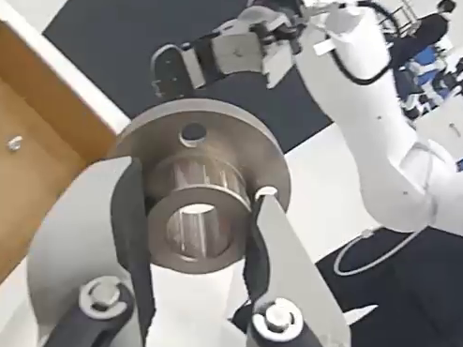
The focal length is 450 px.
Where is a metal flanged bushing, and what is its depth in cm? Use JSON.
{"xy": [208, 156], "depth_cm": 13.4}
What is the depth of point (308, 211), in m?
3.015
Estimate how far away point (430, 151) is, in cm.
60.7
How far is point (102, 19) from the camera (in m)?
1.224
